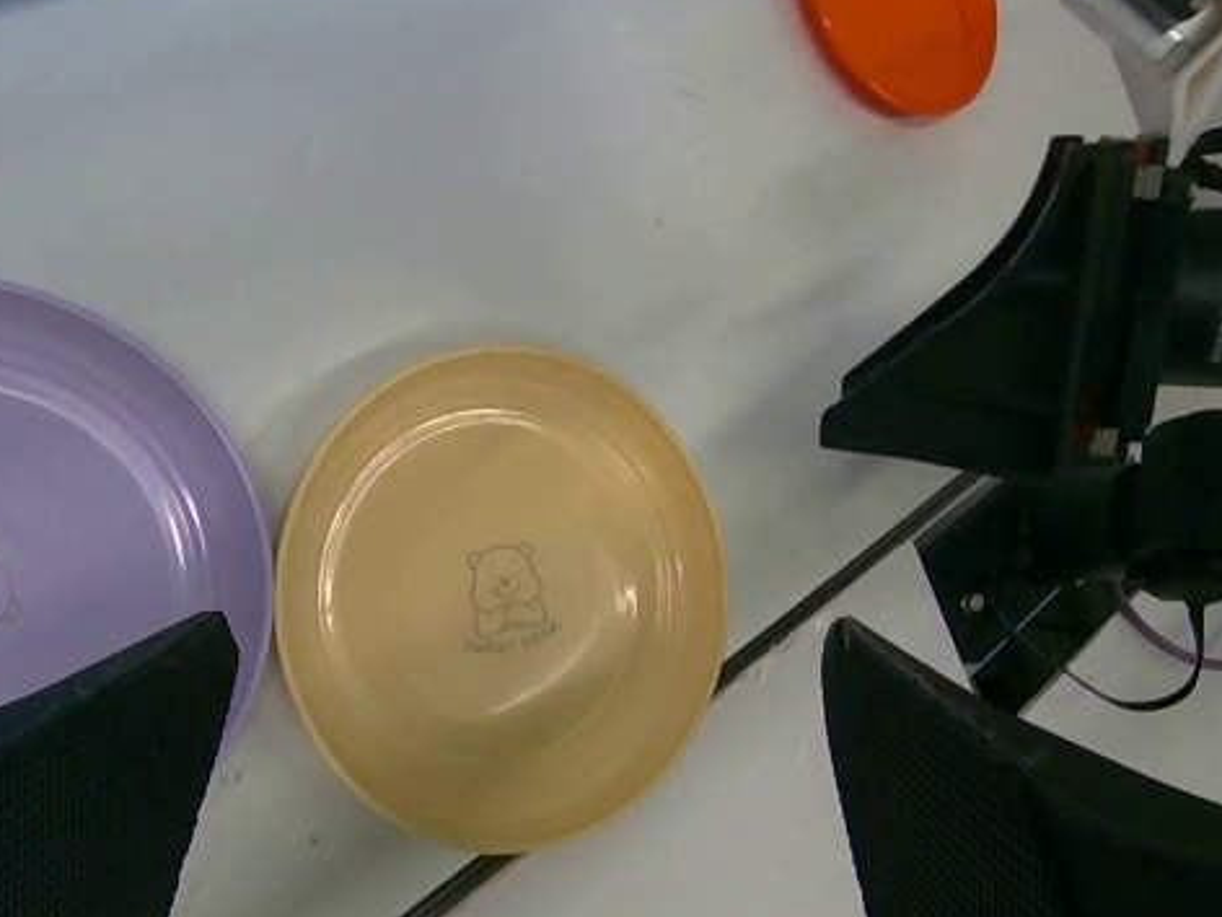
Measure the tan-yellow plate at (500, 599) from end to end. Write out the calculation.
Actual span: about 19.6 cm
Opposite edges: (392, 380), (609, 816)
Span in pixels = sqrt((609 - 392)^2 + (816 - 380)^2) = 487 px
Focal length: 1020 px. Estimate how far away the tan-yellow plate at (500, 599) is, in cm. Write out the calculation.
Depth = focal length * actual span / span in pixels = 1020 * 19.6 / 487 = 41.1 cm
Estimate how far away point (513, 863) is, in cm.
41.2
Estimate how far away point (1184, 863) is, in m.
0.06
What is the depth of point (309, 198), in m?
0.40
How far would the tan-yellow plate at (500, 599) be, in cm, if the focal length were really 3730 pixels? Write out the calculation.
Depth = focal length * actual span / span in pixels = 3730 * 19.6 / 487 = 150.1 cm
